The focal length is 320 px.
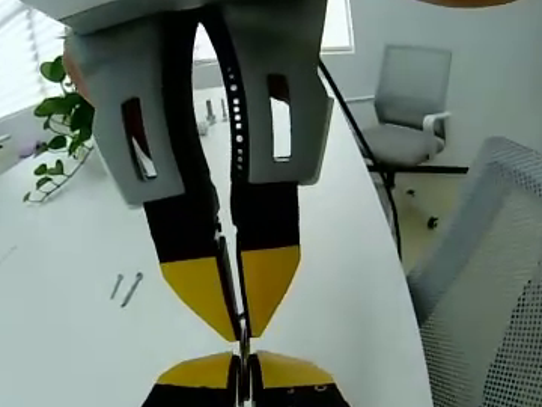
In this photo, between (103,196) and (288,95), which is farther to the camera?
(103,196)

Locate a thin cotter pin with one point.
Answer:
[244, 341]

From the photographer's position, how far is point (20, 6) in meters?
2.074

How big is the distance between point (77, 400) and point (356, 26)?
2.323m

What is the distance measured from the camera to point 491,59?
1.747 m

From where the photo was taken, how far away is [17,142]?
281.2 cm

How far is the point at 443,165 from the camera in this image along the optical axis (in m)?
2.190

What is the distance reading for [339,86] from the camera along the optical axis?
6.917ft

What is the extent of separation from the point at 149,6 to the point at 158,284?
0.961ft

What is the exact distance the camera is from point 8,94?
2.577 meters

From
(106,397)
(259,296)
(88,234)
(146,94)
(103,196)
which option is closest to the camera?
(146,94)

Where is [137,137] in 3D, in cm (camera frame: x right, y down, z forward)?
(-4.4, -2.2, 9.8)

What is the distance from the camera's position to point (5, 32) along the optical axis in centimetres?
221.7

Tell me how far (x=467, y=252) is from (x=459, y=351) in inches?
3.36

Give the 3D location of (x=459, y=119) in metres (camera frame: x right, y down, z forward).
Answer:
(1.424, -0.625, 2.019)

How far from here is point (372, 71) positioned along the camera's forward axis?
201.9cm

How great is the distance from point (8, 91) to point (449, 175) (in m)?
4.495

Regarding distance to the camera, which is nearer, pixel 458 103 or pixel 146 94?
pixel 146 94
